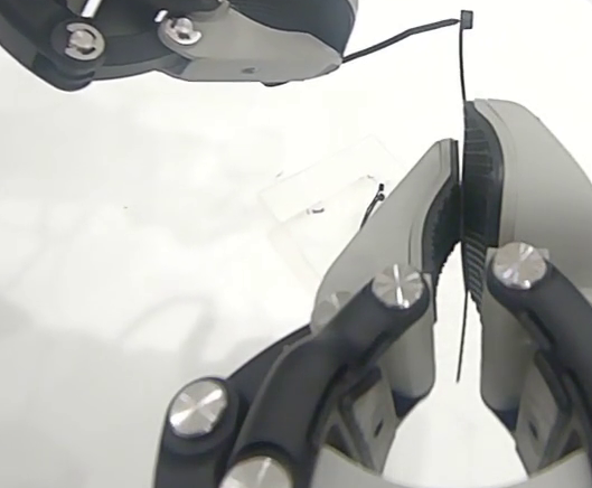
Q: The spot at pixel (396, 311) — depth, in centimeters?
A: Maybe 8.3 cm.
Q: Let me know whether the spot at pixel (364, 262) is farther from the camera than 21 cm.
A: No
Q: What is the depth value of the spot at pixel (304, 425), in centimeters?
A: Estimated at 7.4 cm.
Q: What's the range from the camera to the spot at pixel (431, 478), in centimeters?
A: 30.1 cm.
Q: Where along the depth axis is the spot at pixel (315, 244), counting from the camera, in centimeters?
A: Its depth is about 38.2 cm.
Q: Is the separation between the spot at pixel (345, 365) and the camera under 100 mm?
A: Yes
